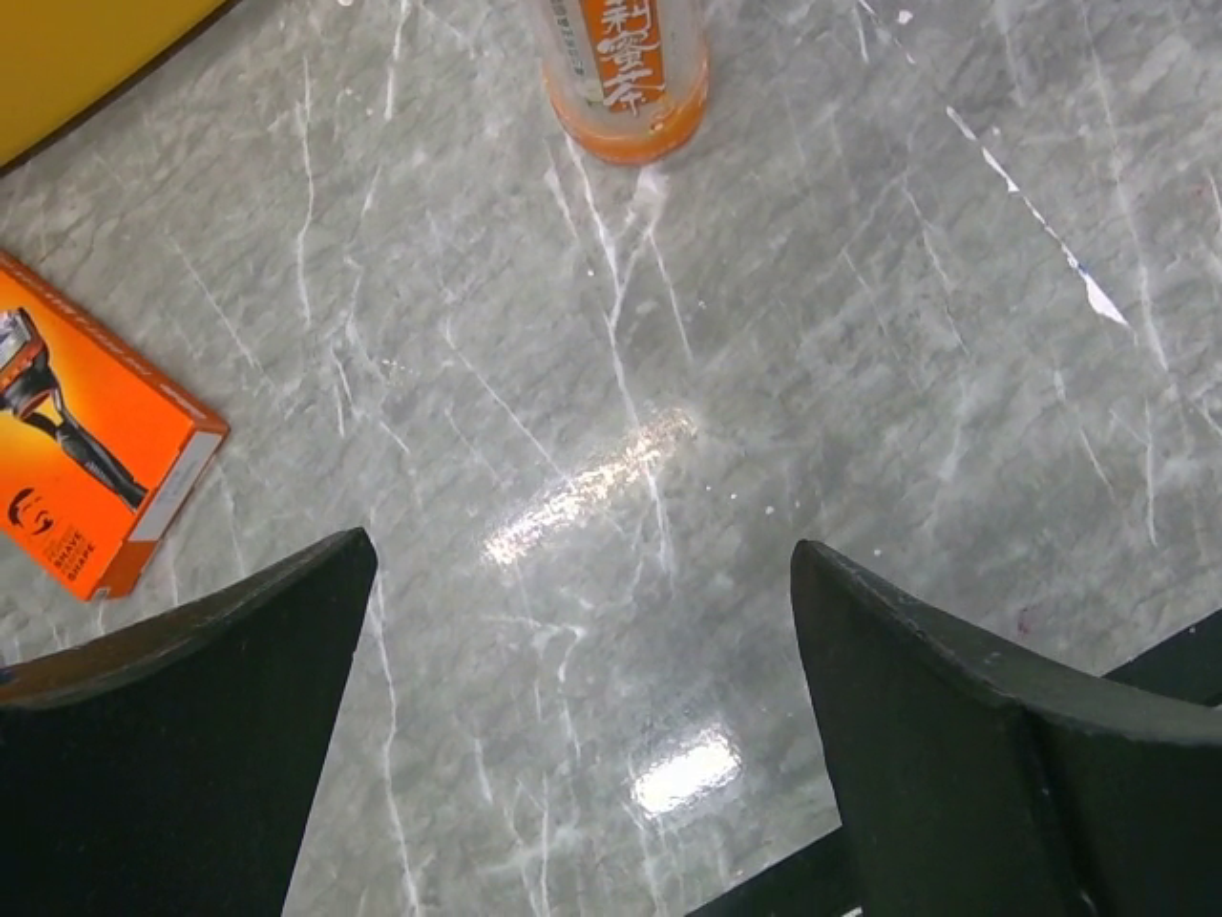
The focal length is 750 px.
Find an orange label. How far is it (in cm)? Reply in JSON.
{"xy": [617, 58], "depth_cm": 23.7}
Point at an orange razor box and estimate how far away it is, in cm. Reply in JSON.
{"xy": [107, 447], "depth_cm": 34.2}
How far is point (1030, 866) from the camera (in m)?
0.067
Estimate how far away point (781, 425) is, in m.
0.303
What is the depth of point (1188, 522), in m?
0.272
